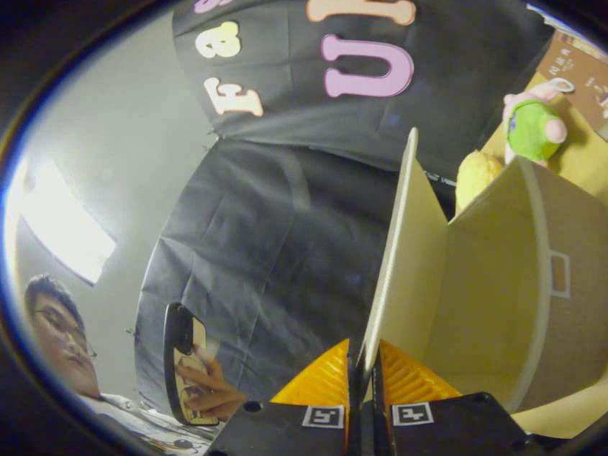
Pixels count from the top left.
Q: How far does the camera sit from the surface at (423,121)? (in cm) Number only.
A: 69.7
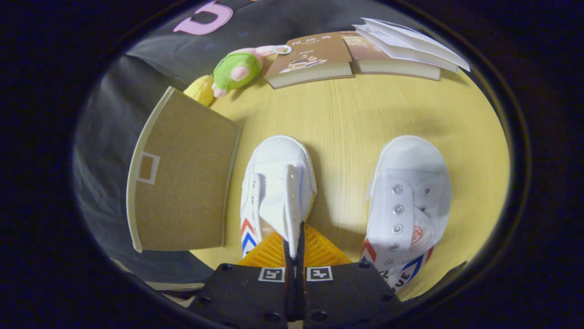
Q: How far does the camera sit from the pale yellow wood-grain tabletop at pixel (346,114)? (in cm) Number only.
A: 19.0
